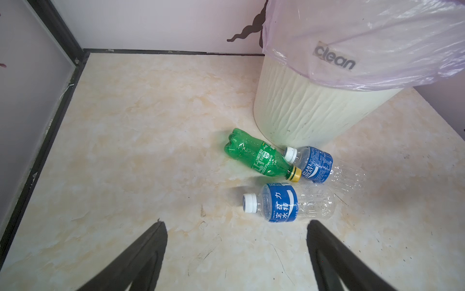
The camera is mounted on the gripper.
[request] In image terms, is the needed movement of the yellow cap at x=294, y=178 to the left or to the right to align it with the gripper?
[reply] left
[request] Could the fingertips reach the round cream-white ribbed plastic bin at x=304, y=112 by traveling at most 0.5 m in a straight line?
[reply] yep
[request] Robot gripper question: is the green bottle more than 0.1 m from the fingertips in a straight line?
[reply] yep
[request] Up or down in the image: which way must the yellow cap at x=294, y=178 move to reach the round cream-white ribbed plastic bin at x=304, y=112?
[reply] up
